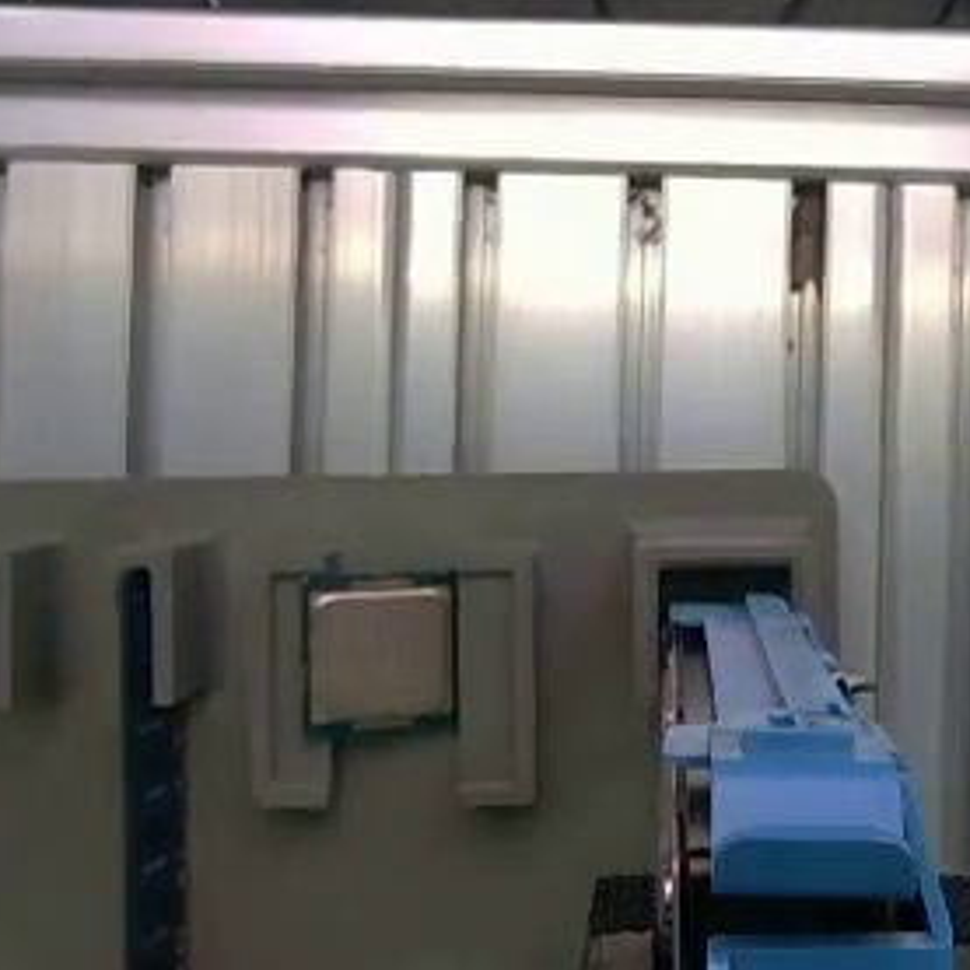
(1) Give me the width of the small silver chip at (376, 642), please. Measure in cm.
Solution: Approximately 3.2 cm
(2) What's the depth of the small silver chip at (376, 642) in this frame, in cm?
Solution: Approximately 31.9 cm
